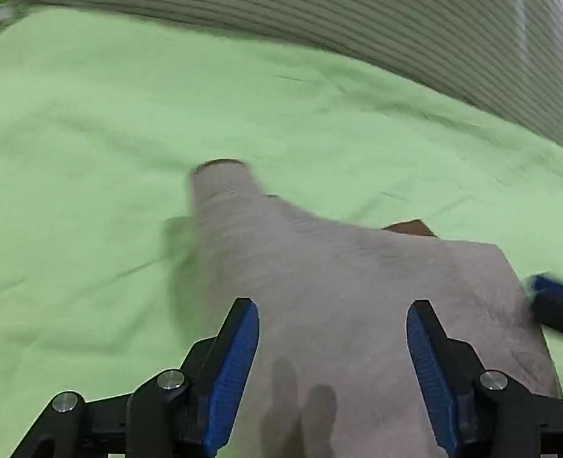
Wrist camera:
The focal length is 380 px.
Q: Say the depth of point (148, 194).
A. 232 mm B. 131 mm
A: A. 232 mm
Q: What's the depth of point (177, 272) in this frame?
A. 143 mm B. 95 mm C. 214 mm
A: C. 214 mm
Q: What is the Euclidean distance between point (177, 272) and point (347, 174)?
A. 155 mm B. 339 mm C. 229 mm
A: A. 155 mm
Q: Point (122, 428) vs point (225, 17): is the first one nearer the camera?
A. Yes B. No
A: A. Yes
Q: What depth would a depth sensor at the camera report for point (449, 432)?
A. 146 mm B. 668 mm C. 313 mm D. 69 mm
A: D. 69 mm
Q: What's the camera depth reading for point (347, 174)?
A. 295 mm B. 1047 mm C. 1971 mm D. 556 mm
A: A. 295 mm
